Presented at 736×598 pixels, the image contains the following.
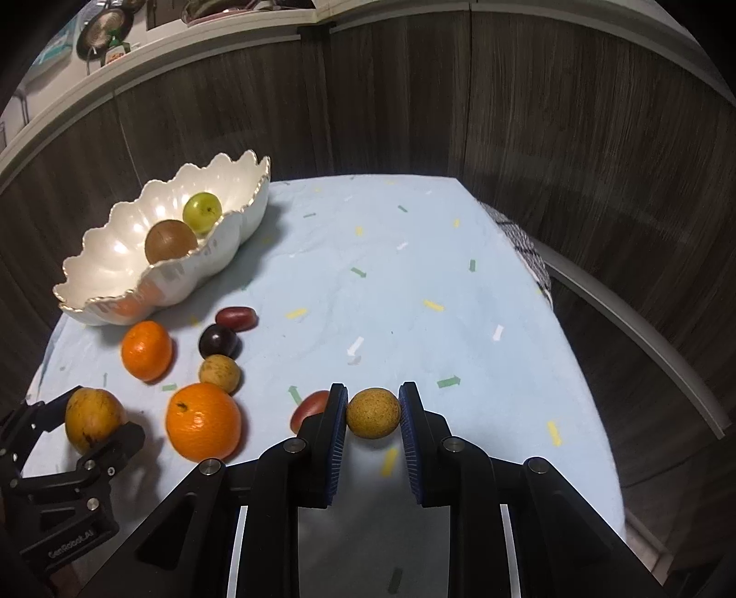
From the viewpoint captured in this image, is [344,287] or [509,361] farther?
[344,287]

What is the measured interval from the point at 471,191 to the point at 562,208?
146 millimetres

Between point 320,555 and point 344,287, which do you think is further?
point 344,287

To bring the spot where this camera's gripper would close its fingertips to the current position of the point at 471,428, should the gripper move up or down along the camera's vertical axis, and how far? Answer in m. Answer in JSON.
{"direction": "down", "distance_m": 0.023}

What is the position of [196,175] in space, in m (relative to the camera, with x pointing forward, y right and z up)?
(0.308, -0.247, 0.199)

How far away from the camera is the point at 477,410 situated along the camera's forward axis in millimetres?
144

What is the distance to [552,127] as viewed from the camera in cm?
22.0

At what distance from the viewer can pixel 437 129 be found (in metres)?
0.355

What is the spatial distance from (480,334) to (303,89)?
0.620 metres

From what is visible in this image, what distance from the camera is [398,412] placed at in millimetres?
107

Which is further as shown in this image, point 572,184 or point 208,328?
point 572,184

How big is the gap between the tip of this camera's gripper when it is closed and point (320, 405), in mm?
31

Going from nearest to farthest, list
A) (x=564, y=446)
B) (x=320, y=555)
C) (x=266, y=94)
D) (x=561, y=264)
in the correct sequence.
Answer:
(x=320, y=555)
(x=564, y=446)
(x=561, y=264)
(x=266, y=94)

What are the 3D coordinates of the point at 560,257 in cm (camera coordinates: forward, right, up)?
(31.2, 25.0, 7.9)

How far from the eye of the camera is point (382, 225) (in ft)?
0.891

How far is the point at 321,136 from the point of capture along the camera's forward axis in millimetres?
567

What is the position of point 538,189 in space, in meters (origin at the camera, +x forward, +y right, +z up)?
(0.286, 0.210, 0.160)

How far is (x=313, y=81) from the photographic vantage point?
0.454 metres

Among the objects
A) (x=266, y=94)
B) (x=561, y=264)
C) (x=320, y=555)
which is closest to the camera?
(x=320, y=555)

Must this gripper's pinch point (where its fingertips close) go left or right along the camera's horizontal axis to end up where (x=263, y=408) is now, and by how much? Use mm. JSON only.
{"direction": "left", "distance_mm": 66}

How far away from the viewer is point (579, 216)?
25.8cm

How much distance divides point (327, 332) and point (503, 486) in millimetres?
147

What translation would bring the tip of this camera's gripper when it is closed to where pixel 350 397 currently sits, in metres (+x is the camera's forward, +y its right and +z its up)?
(0.027, -0.013, -0.009)

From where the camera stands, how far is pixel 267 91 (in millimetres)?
418

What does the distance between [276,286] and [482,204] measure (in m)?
0.252

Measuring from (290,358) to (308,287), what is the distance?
0.065 m

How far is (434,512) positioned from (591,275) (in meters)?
0.338
